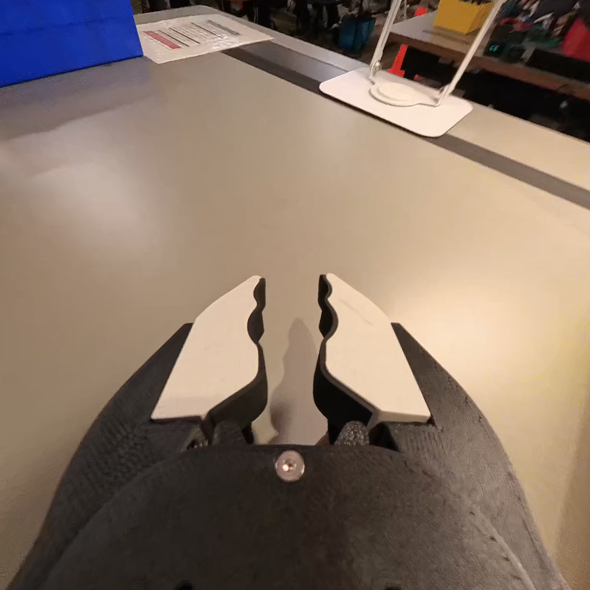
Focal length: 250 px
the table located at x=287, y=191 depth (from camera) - 27.9 cm.
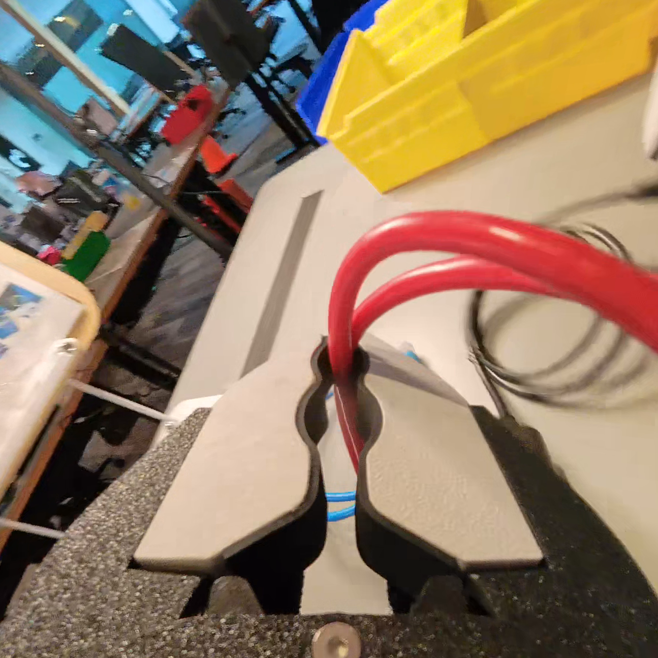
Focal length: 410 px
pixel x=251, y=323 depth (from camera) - 55.0 cm.
